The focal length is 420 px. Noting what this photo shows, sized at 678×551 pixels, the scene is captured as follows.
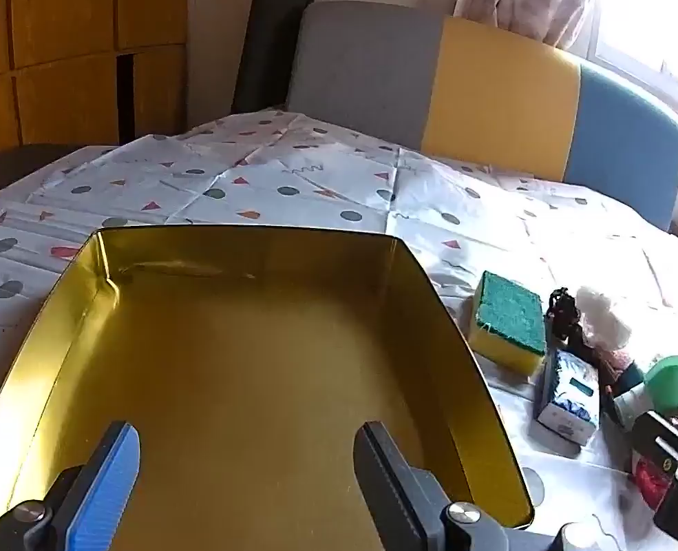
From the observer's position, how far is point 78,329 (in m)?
0.281

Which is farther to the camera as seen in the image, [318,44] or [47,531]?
[318,44]

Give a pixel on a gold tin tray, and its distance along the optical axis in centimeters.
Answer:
(255, 385), 27.4 centimeters

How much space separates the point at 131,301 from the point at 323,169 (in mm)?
403

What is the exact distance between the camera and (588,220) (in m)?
0.737

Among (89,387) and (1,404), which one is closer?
(1,404)

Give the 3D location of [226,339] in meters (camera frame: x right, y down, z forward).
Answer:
(-0.084, 0.048, 0.307)

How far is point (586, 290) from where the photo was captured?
0.359 meters

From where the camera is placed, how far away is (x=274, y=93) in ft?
3.699

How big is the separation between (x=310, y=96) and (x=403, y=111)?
25.0 cm

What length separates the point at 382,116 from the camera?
1.034 metres

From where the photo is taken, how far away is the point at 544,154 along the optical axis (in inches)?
37.64

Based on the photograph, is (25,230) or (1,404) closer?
(1,404)

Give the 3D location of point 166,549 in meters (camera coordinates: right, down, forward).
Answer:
(-0.081, 0.138, 0.167)

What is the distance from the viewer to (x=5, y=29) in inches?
23.84

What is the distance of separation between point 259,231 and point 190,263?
70mm

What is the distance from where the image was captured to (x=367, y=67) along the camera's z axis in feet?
3.312

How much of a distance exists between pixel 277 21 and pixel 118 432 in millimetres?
1258
